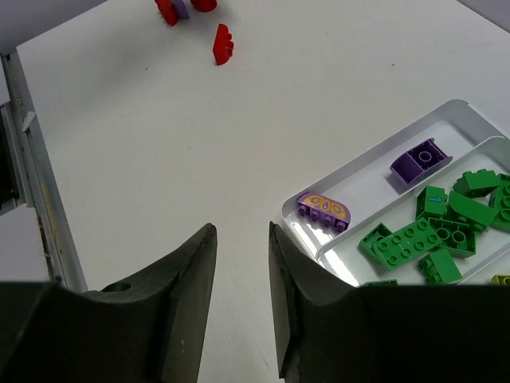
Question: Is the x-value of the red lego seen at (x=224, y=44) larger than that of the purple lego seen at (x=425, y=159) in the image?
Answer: no

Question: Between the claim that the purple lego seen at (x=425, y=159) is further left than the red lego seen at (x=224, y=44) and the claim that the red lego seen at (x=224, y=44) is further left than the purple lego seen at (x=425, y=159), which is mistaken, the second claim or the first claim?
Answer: the first claim

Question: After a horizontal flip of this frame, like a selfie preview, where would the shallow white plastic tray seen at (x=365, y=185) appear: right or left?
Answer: left

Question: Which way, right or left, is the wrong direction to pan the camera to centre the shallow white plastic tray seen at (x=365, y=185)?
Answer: left

